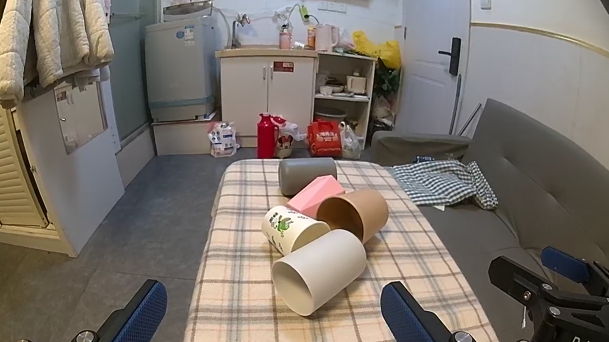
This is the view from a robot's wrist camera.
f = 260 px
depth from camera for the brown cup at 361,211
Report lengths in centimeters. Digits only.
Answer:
33.2
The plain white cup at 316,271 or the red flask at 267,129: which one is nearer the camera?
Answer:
plain white cup
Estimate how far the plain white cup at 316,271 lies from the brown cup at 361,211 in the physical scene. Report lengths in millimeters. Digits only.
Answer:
116
